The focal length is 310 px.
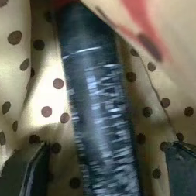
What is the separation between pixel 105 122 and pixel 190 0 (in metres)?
0.044

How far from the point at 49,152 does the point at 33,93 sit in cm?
1.9

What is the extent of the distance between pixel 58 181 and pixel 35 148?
1.5cm

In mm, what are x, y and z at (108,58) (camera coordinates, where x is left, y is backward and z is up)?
(-3, -89, 11)

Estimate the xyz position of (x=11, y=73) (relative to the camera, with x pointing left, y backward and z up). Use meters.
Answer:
(0.023, -0.082, 0.007)

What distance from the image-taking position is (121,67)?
9.3 cm

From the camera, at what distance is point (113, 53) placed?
0.090 meters

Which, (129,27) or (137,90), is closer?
(129,27)

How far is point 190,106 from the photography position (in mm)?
113

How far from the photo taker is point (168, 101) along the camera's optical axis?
112mm

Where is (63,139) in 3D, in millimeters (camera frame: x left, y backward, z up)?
(11, -94, -13)

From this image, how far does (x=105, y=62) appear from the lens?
0.290 ft

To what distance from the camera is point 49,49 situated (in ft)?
0.315

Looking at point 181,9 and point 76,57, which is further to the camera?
point 76,57

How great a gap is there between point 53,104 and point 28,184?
29 millimetres

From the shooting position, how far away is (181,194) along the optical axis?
3.35 inches

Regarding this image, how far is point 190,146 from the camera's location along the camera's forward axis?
0.096 meters

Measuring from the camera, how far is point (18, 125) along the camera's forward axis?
91 millimetres

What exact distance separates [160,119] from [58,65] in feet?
0.137

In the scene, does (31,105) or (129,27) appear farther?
(31,105)
